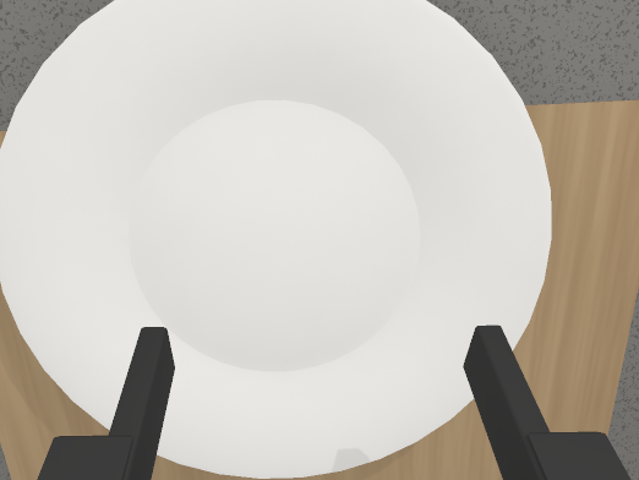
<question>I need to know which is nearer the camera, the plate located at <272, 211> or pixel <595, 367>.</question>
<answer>plate located at <272, 211></answer>
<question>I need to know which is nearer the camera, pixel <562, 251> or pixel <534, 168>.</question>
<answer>pixel <534, 168></answer>
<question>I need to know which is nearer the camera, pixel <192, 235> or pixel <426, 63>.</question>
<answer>pixel <426, 63></answer>
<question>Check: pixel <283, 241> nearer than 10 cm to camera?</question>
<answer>No.</answer>
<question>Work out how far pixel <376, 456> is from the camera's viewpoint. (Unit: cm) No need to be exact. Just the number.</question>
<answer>21</answer>
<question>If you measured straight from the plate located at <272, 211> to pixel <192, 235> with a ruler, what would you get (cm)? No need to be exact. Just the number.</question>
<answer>3</answer>
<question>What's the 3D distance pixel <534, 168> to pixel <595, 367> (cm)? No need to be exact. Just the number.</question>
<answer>11</answer>
